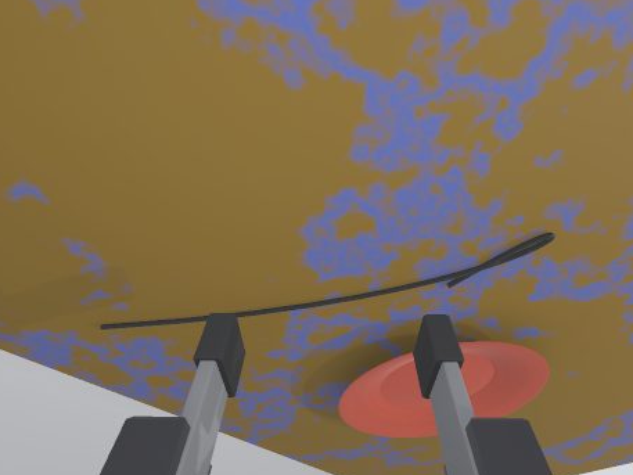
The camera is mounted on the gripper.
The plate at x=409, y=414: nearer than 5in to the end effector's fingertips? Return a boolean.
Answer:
false
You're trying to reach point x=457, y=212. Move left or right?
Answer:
right
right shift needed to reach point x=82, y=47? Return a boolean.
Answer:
false
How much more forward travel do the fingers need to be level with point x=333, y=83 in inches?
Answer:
3.0in
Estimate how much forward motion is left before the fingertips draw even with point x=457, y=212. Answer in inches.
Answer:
3.3in
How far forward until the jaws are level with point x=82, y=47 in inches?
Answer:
2.7in
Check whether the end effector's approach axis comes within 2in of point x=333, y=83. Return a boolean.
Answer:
false
